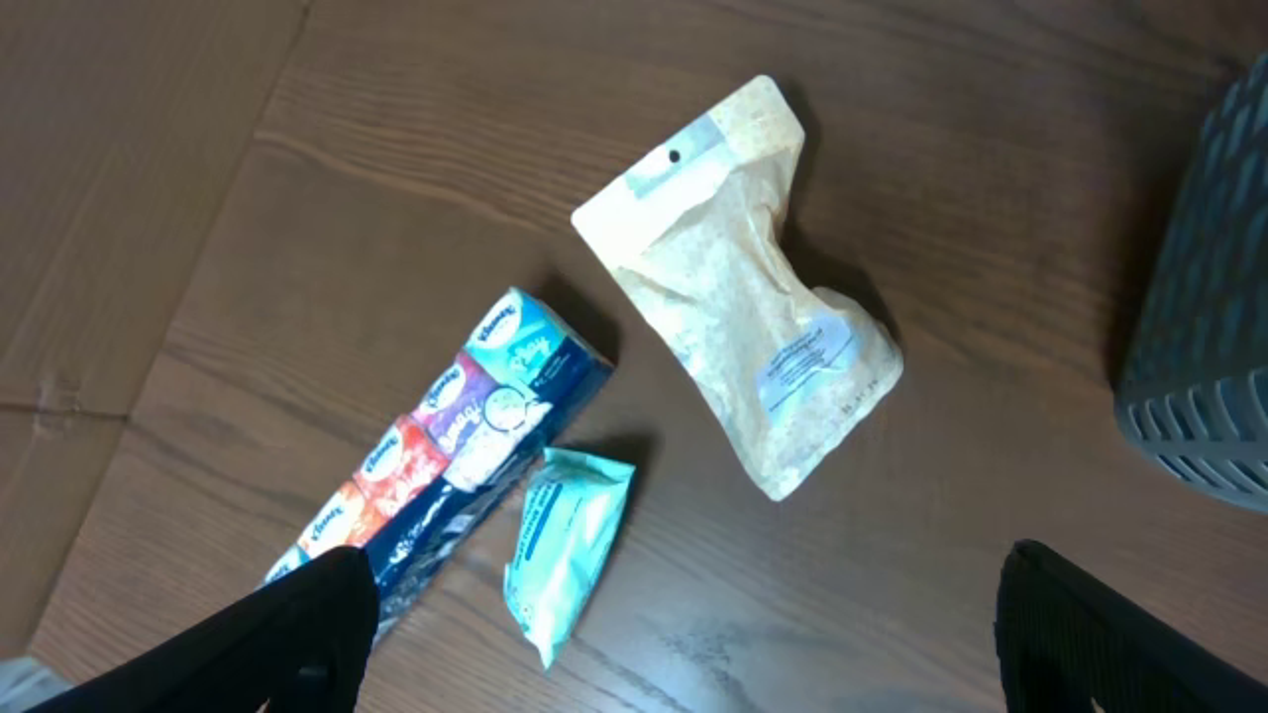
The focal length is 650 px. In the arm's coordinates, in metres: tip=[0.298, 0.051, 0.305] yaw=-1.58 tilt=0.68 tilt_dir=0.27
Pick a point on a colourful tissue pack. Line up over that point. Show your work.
Colourful tissue pack: at (456, 452)
Where the gripper would land: (746, 509)
Offset right in the picture ≈ -0.168 m
Offset up in the picture ≈ 0.032 m
Picture right, in the arm's axes = (cos(yaw), sin(yaw)) = (cos(-1.58), sin(-1.58)) = (-0.009, -1.000)
Picture up, in the arm's axes = (-sin(yaw), cos(yaw)) = (1.000, -0.009)
Move = offset right · picture right + offset up · picture up = -0.168 · (-0.009, -1.000) + 0.032 · (1.000, -0.009) = (0.034, 0.168) m
Goal = tip + move = (0.298, 0.051) + (0.034, 0.168) = (0.332, 0.219) m
Distance to move = √(0.034² + 0.168²) = 0.171 m
Lined up already (within 0.02 m)? 0.171 ≥ 0.02, so no
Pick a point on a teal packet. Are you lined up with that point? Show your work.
Teal packet: at (579, 486)
Where the gripper would land: (746, 509)
Offset right in the picture ≈ -0.093 m
Offset up in the picture ≈ 0.013 m
Picture right, in the arm's axes = (cos(yaw), sin(yaw)) = (cos(-1.58), sin(-1.58)) = (-0.009, -1.000)
Picture up, in the arm's axes = (-sin(yaw), cos(yaw)) = (1.000, -0.009)
Move = offset right · picture right + offset up · picture up = -0.093 · (-0.009, -1.000) + 0.013 · (1.000, -0.009) = (0.014, 0.093) m
Goal = tip + move = (0.298, 0.051) + (0.014, 0.093) = (0.312, 0.144) m
Distance to move = √(0.014² + 0.093²) = 0.094 m
Lined up (within 0.02 m)? 0.094 ≥ 0.02, so no
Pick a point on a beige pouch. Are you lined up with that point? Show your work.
Beige pouch: at (789, 357)
Where the gripper would land: (746, 509)
Offset right in the picture ≈ 0.028 m
Offset up in the picture ≈ 0.085 m
Picture right, in the arm's axes = (cos(yaw), sin(yaw)) = (cos(-1.58), sin(-1.58)) = (-0.009, -1.000)
Picture up, in the arm's axes = (-sin(yaw), cos(yaw)) = (1.000, -0.009)
Move = offset right · picture right + offset up · picture up = 0.028 · (-0.009, -1.000) + 0.085 · (1.000, -0.009) = (0.085, -0.029) m
Goal = tip + move = (0.298, 0.051) + (0.085, -0.029) = (0.383, 0.022) m
Distance to move = √(0.085² + (-0.029)²) = 0.090 m
Lined up (within 0.02 m)? 0.090 ≥ 0.02, so no
